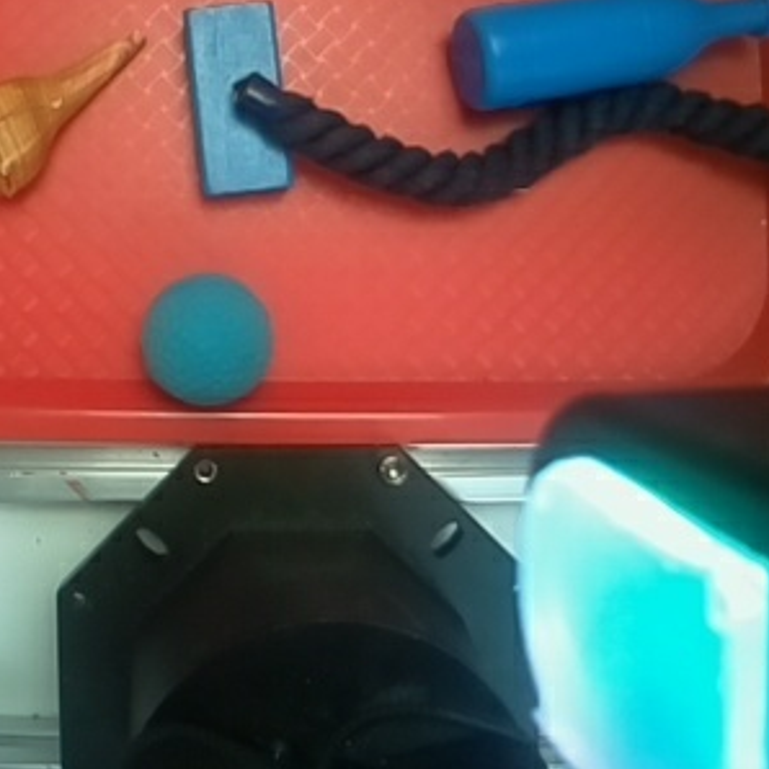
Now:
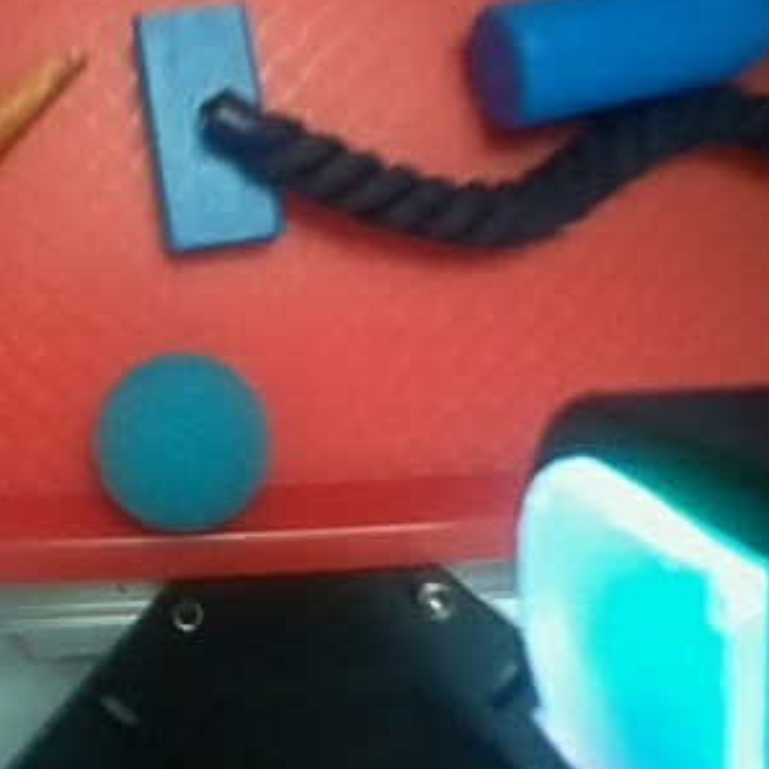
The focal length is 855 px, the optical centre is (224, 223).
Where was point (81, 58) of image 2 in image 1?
[141, 40]
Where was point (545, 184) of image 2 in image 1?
[502, 157]
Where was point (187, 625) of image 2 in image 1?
[204, 478]
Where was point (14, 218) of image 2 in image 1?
[84, 164]
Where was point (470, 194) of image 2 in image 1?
[442, 162]
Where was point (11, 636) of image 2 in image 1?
[71, 482]
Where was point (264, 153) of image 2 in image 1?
[281, 123]
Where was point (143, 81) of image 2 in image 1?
[189, 61]
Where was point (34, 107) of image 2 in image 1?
[103, 78]
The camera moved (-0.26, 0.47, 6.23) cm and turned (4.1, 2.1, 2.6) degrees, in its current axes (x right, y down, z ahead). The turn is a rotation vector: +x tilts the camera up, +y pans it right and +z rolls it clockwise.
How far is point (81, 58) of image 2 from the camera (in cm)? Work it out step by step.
In image 1: (141, 40)
Lens distortion: small
Corrected for the turn = (141, 40) rotated by (-4.1, -2.1, -2.6) degrees = (104, 107)
Parallax in y = 107 - 58 = 49 px
Pixels from centre = 107 - 223 = -116 px
Depth = (focal length * move down - pixels from centre * move ahead) / parallax = (855 * 0.47 - (-116) * 6.23) / 49 = (401.85 - (-722.68)) / 49 = 1124.53 / 49 = 22.9 cm
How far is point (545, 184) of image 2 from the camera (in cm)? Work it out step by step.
In image 1: (502, 157)
Lens distortion: small
Corrected for the turn = (502, 157) rotated by (-4.1, -2.1, -2.6) degrees = (465, 207)
Parallax in x = 465 - 545 = -80 px
Pixels from centre = 465 - 224 = 241 px
Depth = (focal length * move right - pixels from centre * move ahead) / parallax = (855 * (-0.26) - 241 * 6.23) / (-80) = (-222.3 - 1501.43) / (-80) = -1723.73 / (-80) = 21.5 cm
